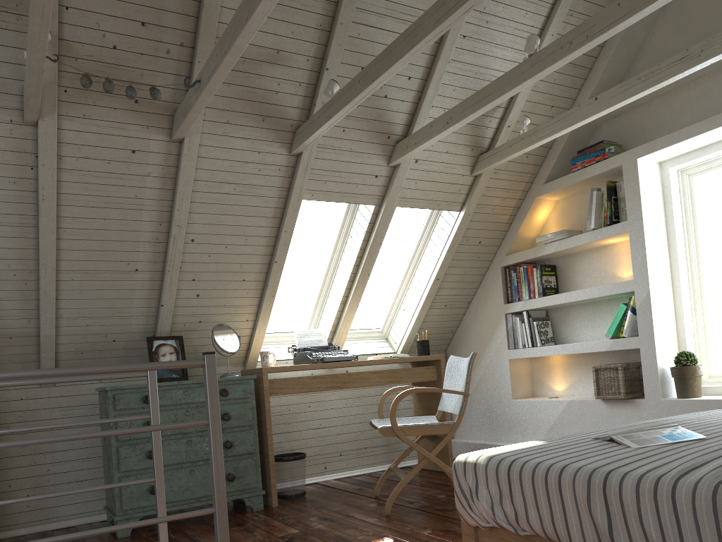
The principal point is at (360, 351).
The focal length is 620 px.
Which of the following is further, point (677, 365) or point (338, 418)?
point (338, 418)

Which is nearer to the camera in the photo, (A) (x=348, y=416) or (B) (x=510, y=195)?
(B) (x=510, y=195)

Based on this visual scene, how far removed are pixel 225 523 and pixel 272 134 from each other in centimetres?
204

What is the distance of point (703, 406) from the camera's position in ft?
10.4

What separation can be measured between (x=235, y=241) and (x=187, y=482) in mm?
1326

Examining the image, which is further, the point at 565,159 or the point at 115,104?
the point at 565,159

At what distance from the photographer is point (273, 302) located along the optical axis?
12.4 feet

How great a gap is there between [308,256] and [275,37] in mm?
1494

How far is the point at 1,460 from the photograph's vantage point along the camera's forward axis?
3.37m

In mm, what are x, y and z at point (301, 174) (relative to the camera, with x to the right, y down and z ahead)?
(-312, -928, 3252)

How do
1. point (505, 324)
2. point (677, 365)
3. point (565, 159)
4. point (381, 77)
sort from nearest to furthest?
point (381, 77) → point (677, 365) → point (565, 159) → point (505, 324)

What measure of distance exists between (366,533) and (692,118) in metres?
2.77

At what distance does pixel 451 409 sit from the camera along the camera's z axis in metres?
3.40

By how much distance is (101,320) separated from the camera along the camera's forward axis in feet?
11.2

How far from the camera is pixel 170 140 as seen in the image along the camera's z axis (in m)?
2.89

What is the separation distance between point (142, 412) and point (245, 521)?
79 cm

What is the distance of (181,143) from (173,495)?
5.80ft

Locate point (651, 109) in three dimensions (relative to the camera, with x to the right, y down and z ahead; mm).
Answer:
(1657, -1377, 3532)

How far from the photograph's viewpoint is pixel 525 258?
416cm

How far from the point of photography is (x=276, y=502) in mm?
3570

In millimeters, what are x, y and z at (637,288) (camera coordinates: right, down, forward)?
(1535, -352, 3448)

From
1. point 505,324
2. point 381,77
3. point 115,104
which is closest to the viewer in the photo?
point 381,77

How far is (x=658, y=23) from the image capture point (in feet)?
11.4
